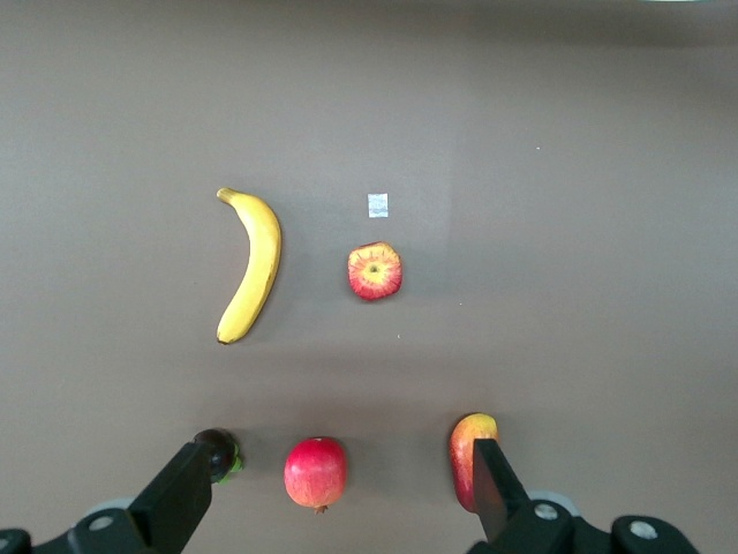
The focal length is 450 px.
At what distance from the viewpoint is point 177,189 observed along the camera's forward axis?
1.841 feet

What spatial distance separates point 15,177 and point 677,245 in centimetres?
84.6

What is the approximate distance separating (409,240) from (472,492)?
0.311m

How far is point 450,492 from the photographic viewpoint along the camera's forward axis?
581mm

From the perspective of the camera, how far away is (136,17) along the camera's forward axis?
549 millimetres

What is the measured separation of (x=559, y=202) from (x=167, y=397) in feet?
1.842

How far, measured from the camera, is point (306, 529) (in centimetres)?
58.2

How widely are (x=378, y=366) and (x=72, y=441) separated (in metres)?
0.409

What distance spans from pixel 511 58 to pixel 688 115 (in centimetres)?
23.9

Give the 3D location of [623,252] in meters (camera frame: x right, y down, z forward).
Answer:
(0.322, -0.038, 0.571)

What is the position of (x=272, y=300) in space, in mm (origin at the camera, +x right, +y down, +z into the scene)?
(-127, 24, 570)

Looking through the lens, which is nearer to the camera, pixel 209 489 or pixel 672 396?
pixel 209 489

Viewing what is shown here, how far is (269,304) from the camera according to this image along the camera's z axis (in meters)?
0.570

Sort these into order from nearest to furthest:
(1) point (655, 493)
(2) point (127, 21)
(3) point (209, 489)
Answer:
(3) point (209, 489) → (2) point (127, 21) → (1) point (655, 493)

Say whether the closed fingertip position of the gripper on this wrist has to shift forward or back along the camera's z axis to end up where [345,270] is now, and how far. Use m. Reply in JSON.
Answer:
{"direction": "forward", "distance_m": 0.405}

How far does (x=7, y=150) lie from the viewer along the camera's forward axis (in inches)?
21.83

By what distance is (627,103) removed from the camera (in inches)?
22.18

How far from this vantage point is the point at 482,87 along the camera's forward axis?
56.0 cm

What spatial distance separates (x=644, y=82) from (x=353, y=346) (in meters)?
0.499

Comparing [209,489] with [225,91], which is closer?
[209,489]

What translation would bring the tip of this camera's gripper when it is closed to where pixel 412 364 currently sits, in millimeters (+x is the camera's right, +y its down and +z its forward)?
(61, 43, 410)

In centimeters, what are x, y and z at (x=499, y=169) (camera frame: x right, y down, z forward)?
(16.1, -14.3, 56.5)

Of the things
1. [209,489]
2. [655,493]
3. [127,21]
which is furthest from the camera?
[655,493]

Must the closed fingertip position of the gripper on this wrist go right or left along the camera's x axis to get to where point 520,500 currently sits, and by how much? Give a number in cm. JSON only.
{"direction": "right", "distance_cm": 4.9}

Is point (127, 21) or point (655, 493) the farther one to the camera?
point (655, 493)

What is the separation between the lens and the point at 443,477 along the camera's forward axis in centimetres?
58.0

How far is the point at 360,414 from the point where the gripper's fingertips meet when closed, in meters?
0.426
